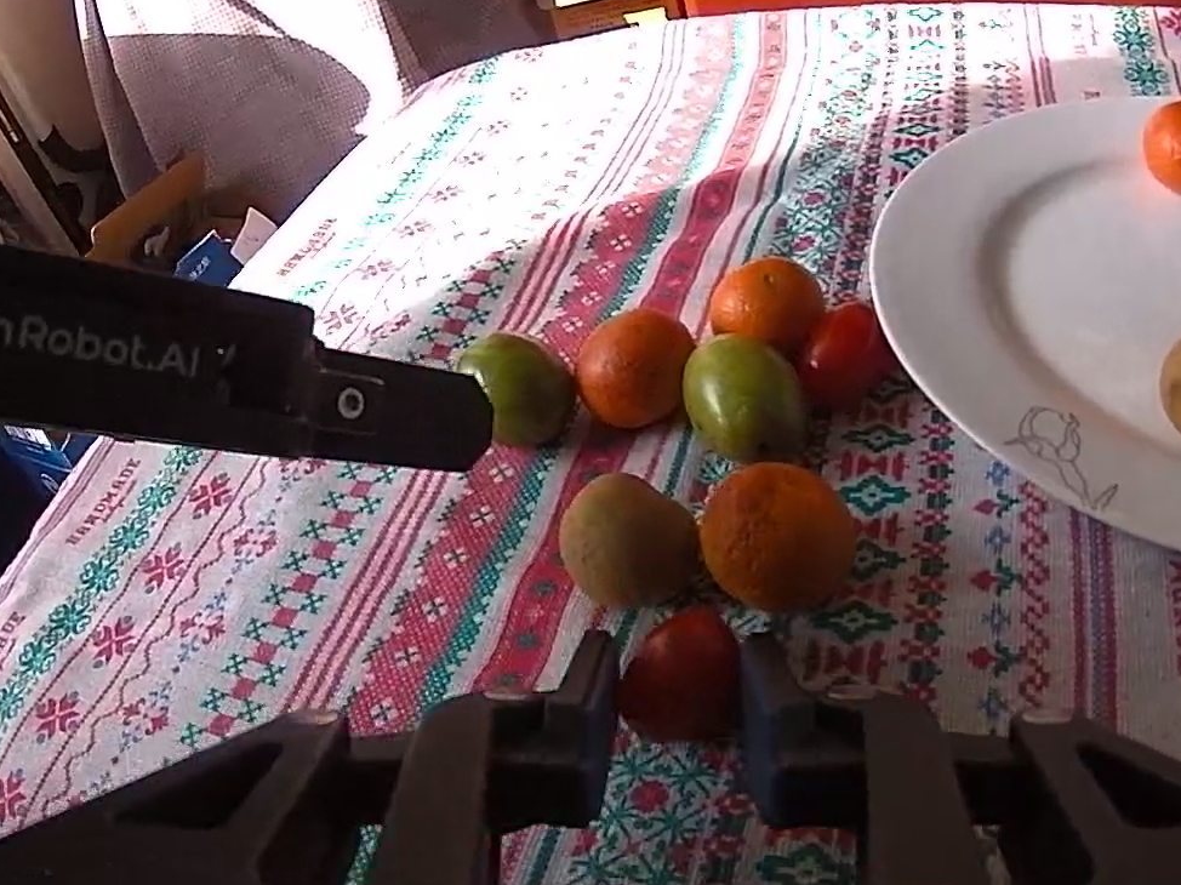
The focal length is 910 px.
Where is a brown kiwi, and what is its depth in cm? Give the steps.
Location: (626, 536)
Edges: (558, 552), (698, 529)
Apparent size = sqrt((698 - 558)^2 + (552 - 529)^2) = 142 px
Actual size: about 2.9 cm
Depth = focal length * actual size / apparent size = 910 * 2.9 / 142 = 18.6 cm
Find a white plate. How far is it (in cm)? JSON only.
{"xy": [990, 304], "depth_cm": 22.6}
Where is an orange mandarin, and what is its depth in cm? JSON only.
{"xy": [776, 536], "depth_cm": 17.1}
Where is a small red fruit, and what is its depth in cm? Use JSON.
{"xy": [683, 674], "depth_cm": 13.7}
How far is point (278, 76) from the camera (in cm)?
56.3
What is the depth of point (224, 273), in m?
0.542
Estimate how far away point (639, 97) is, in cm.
38.8
